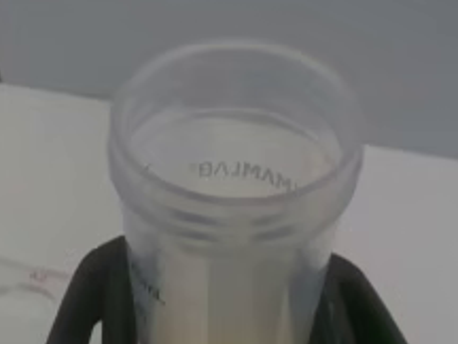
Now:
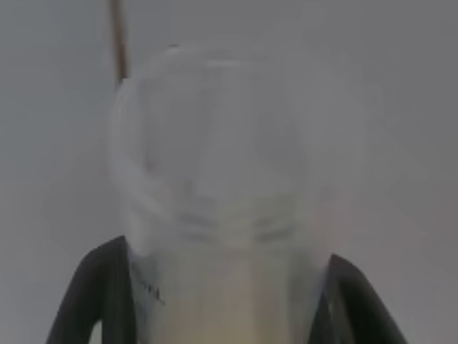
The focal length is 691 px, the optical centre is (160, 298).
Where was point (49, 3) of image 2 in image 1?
out of view
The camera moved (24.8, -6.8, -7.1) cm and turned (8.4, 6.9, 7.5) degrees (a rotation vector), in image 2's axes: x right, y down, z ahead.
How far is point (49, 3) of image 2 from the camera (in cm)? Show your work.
In image 1: out of view, so can't triangulate
Estimated depth ≈ 27.2 cm
